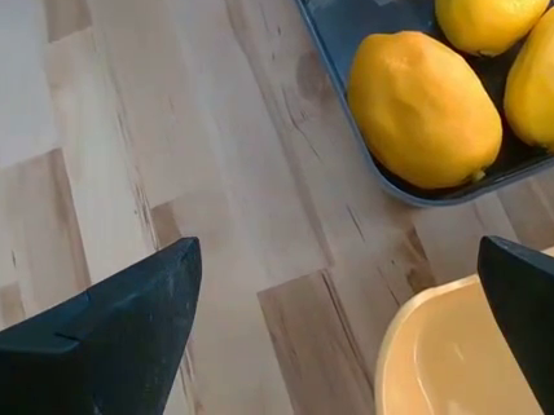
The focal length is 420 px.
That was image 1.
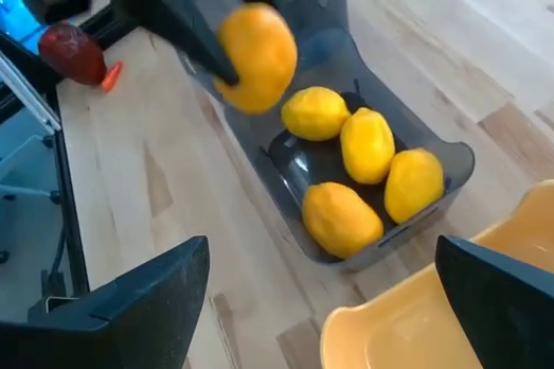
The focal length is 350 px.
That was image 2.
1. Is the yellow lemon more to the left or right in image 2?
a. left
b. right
b
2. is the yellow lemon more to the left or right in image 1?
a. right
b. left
a
